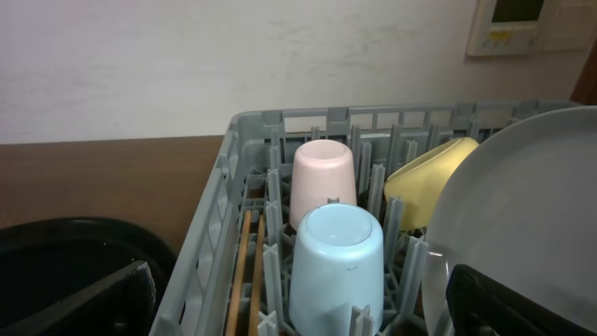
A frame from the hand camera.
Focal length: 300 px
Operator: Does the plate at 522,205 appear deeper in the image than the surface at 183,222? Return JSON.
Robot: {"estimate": false}
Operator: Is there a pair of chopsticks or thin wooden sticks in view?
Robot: Yes, there is.
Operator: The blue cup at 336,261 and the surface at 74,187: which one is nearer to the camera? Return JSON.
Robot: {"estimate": "blue cup at 336,261"}
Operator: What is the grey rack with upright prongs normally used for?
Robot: It is normally used for holding dishes while they drain and dry.
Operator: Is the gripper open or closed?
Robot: It is open.
